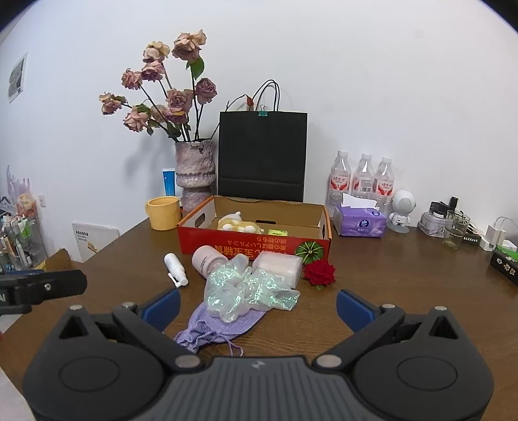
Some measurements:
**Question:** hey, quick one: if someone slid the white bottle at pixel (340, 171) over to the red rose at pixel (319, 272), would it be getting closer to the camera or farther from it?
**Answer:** closer

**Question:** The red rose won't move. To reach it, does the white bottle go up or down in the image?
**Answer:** down

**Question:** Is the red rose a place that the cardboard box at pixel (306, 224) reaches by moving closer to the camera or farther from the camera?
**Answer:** closer

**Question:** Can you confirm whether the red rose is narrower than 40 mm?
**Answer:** no

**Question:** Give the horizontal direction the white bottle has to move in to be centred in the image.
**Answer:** left

